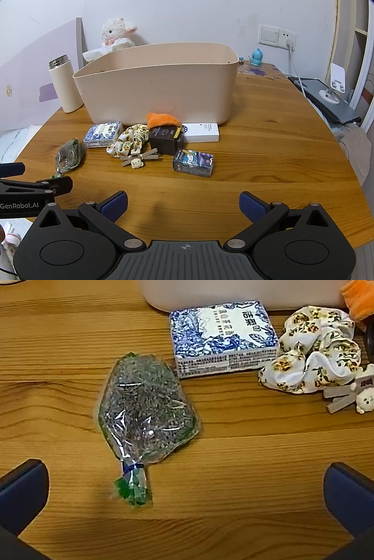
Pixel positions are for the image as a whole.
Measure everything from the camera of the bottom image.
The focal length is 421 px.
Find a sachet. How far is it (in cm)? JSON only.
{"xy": [146, 402], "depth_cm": 20.8}
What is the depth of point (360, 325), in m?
0.259
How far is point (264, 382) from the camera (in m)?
0.239
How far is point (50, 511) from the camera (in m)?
0.189
